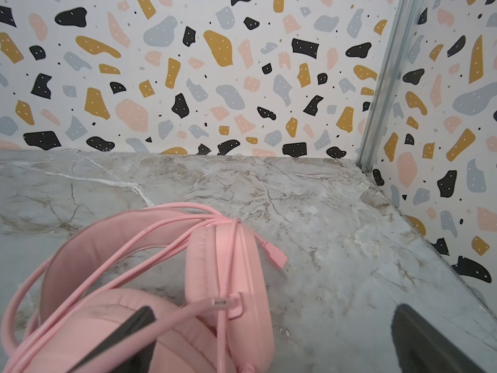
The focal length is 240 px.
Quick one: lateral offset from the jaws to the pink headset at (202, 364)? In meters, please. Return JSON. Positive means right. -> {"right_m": -0.032}
